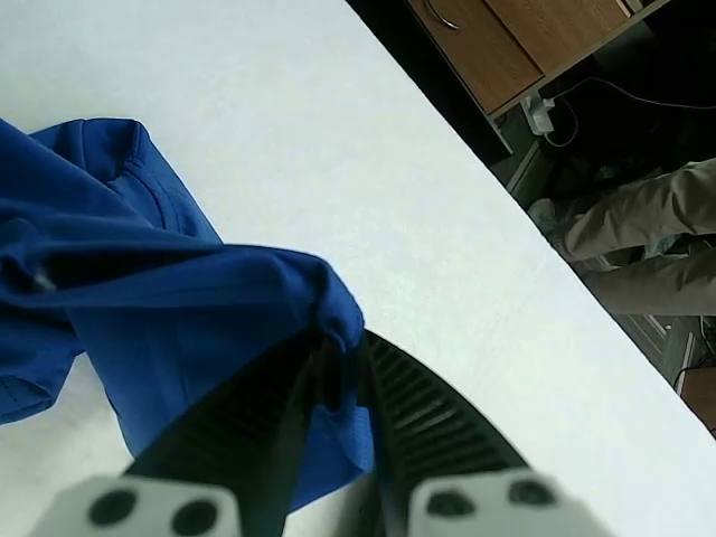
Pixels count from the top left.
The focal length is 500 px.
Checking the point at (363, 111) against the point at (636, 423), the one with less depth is the point at (363, 111).
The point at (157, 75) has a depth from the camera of 28cm.
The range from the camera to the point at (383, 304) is 31cm.
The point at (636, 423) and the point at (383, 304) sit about 25cm from each other.
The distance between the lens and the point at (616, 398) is 40cm.
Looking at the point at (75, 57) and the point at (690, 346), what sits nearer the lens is the point at (75, 57).
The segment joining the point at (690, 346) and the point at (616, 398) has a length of 182cm.
